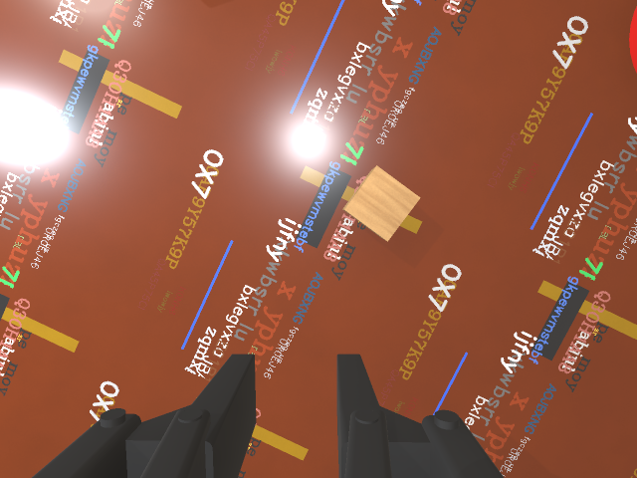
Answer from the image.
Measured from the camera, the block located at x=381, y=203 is 23 cm away.
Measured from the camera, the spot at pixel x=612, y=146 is 25 cm away.
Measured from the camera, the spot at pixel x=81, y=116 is 26 cm away.
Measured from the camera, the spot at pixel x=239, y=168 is 26 cm away.
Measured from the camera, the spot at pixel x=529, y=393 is 26 cm away.
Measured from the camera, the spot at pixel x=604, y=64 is 25 cm away.
